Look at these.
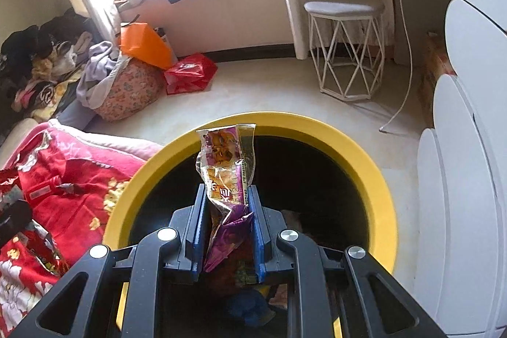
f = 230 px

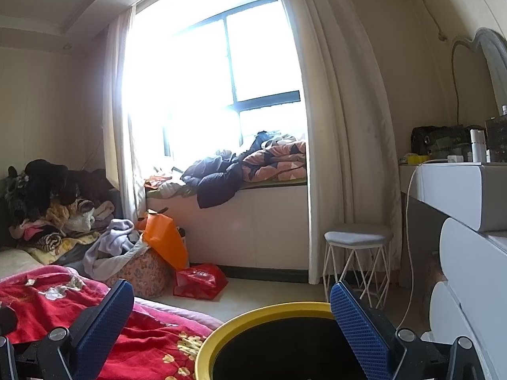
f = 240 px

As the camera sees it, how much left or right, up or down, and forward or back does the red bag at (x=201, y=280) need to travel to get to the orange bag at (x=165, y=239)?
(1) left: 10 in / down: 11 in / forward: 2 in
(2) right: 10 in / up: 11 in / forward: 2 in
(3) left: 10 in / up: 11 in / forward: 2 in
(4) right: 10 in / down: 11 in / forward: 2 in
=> 3
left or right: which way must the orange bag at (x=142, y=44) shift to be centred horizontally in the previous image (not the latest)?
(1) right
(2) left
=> 1
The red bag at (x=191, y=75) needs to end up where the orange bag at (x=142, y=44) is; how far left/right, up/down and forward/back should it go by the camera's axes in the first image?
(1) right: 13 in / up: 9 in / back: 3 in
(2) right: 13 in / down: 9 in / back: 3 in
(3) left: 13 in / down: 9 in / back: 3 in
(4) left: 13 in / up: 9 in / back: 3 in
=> 4
